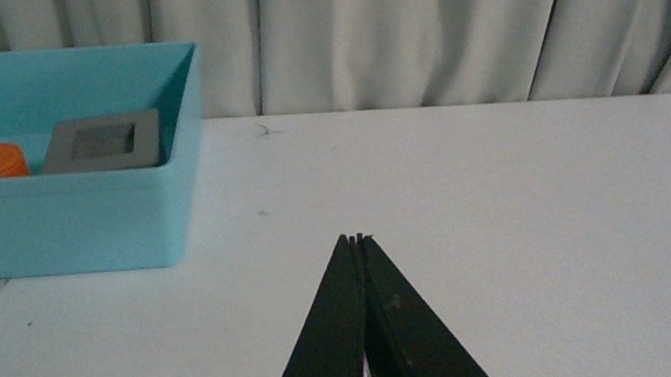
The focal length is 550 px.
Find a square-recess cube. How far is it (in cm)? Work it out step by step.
Position in the image: (118, 141)
Endpoints: (48, 146), (159, 137)
Size in the image = √((159 − 48)² + (146 − 137)²) = 111 px
Real size ≈ 9.2 cm
Depth = focal length × real size ÷ size in the image = 550 × 9.2 ÷ 111 = 45.6 cm
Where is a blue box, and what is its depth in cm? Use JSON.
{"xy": [112, 220], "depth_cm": 41.1}
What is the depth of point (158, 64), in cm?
59.2
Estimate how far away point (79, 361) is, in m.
0.375
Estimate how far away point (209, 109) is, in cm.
64.6
